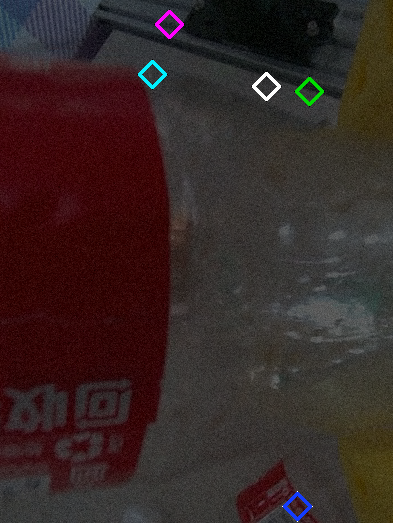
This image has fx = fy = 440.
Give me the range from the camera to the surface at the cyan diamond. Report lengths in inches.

23.5 inches

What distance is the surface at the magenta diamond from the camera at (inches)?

24.2 inches

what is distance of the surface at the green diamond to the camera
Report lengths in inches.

18.1 inches

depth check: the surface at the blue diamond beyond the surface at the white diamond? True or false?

false

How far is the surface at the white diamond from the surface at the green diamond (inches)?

2.0 inches

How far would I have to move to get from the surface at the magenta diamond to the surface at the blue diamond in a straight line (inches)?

23.5 inches

